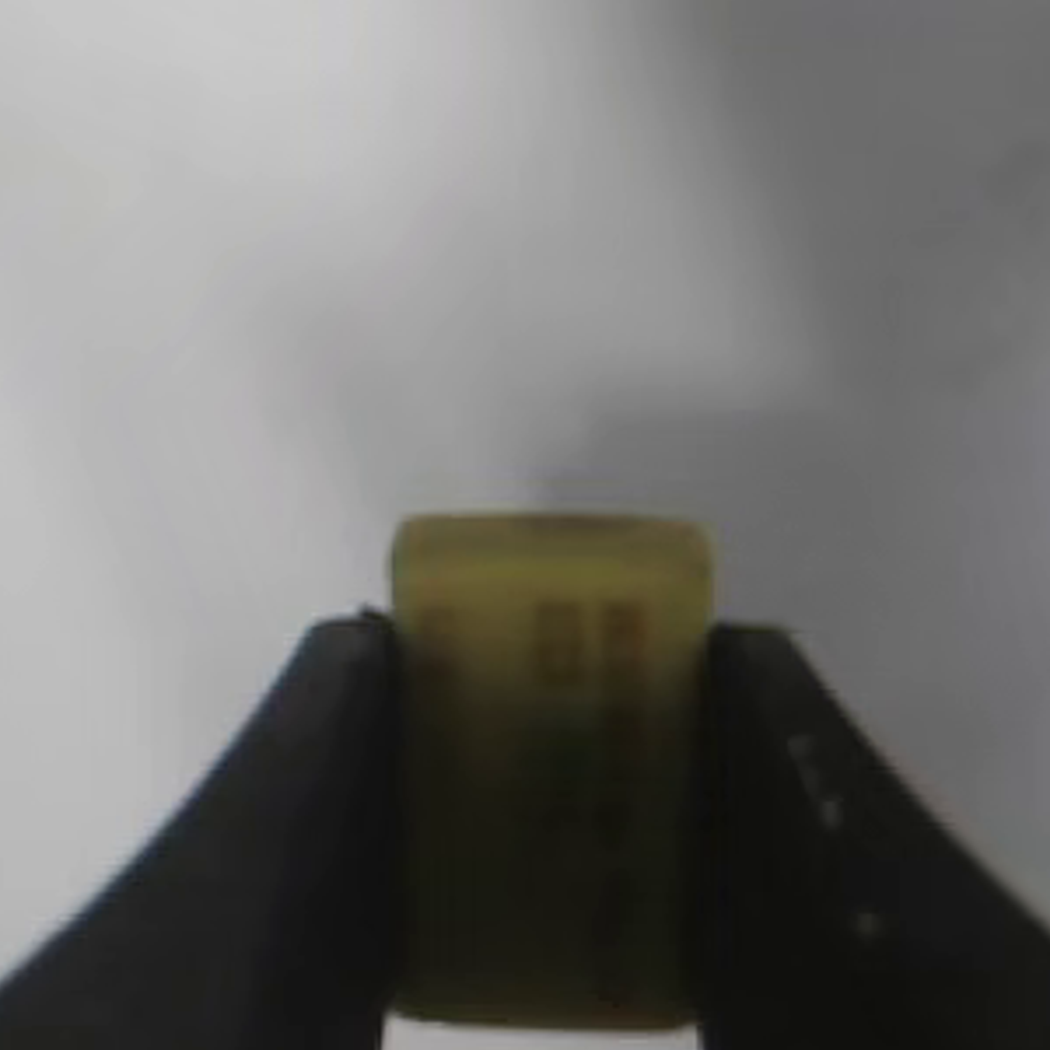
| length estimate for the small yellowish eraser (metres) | 0.033 |
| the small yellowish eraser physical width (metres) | 0.018 |
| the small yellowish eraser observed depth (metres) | 0.110 |
